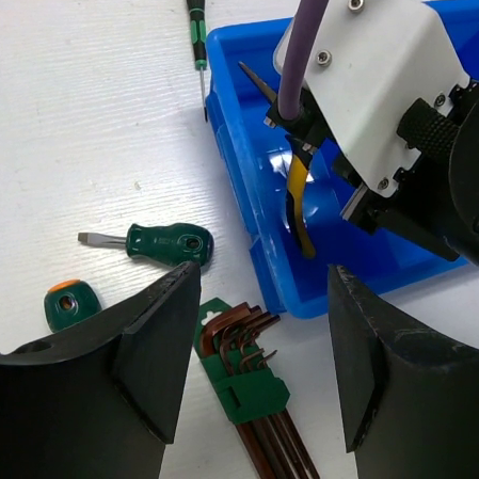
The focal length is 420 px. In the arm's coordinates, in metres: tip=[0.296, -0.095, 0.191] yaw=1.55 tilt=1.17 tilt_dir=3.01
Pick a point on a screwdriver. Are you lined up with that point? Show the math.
Screwdriver: pixel (179, 243)
Going straight down, the gripper lands at: (214, 310)
Gap right in the image ≈ -0.029 m
Gap up in the image ≈ 0.043 m
Image right, in the arm's axes = (cos(yaw), sin(yaw)) = (cos(1.55), sin(1.55)) = (0.021, 1.000)
Image up, in the arm's axes = (-sin(yaw), cos(yaw)) = (-1.000, 0.021)
Move = gap right · image right + gap up · image up = -0.029 · (0.021, 1.000) + 0.043 · (-1.000, 0.021) = (-0.044, -0.028) m
Target = tip + move = (0.296, -0.095) + (-0.044, -0.028) = (0.252, -0.123) m
Length of the move = √((-0.044)² + (-0.028)²) = 0.052 m
Lined up (within 0.02 m)? 0.052 ≥ 0.02, so no
